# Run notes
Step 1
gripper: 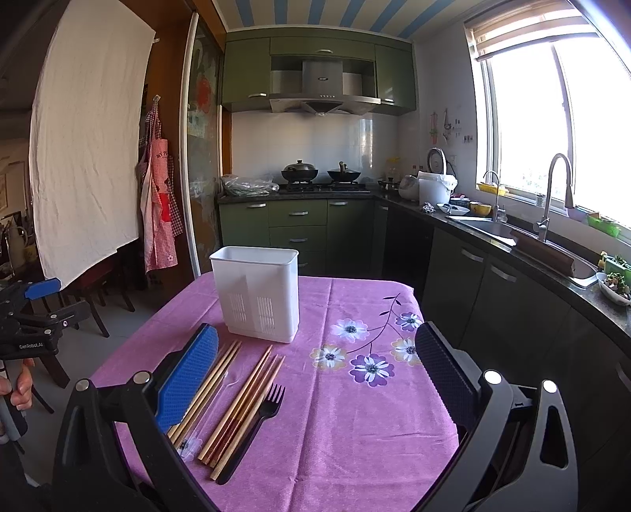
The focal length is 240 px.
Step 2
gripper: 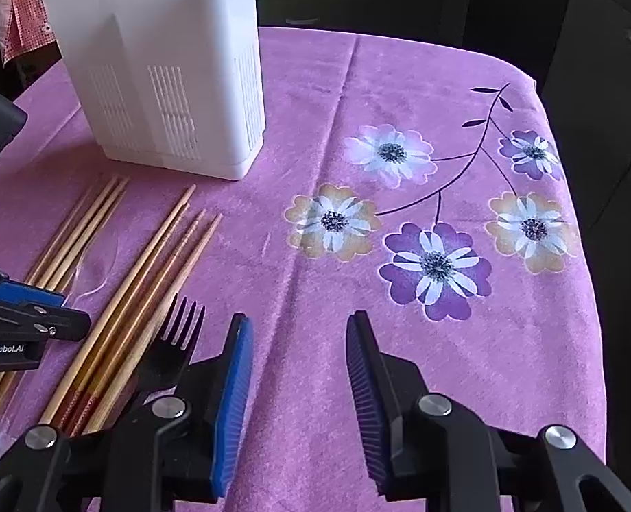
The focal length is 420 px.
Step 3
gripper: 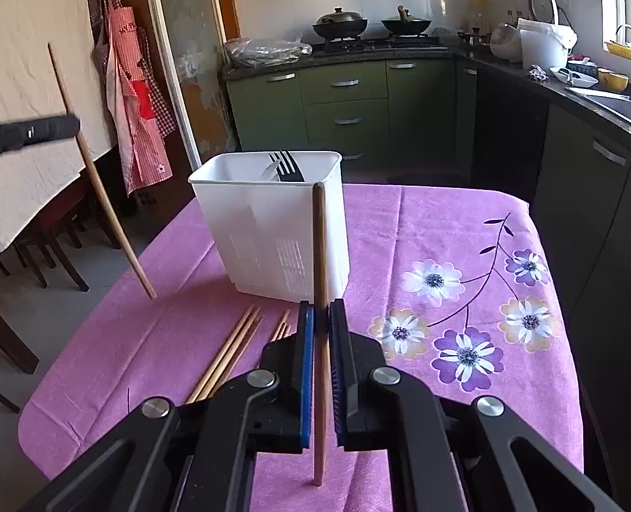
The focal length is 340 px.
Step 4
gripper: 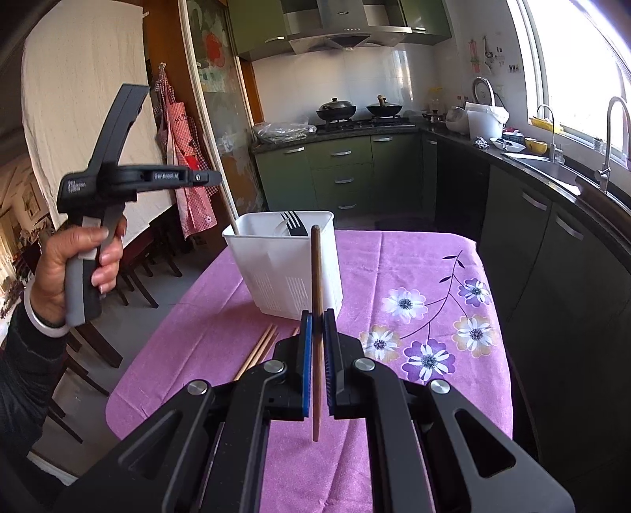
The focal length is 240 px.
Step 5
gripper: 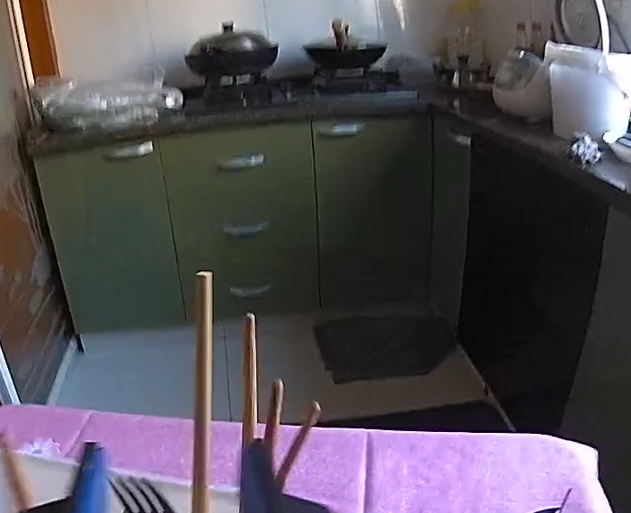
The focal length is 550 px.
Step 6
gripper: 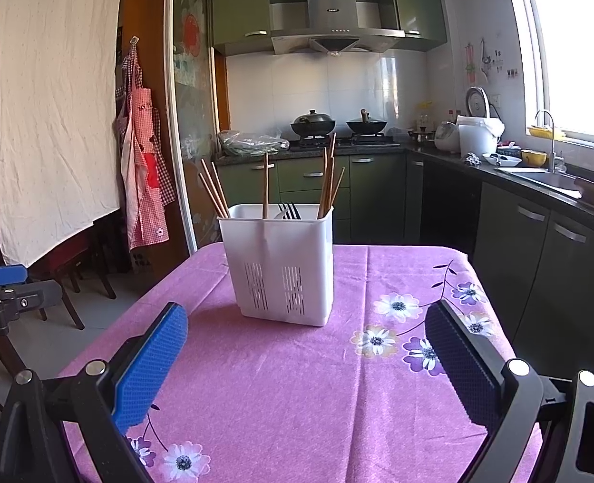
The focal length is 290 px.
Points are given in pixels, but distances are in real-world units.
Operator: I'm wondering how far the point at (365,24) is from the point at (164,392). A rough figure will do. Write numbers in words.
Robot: two thousand six hundred forty-eight millimetres
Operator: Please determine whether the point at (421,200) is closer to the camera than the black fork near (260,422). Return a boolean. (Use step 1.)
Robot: false
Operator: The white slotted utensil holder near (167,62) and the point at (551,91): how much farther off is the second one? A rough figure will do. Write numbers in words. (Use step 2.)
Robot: seven hundred eleven millimetres
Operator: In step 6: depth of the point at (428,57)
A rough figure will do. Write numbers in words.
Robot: one thousand nine hundred seventy-three millimetres
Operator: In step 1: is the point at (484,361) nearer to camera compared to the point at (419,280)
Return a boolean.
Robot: true
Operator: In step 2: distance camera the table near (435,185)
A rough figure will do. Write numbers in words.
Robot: two hundred ninety-eight millimetres
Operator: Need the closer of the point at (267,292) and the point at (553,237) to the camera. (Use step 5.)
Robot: the point at (553,237)
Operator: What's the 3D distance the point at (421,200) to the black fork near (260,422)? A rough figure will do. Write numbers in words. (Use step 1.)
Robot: one thousand four hundred eighty-seven millimetres
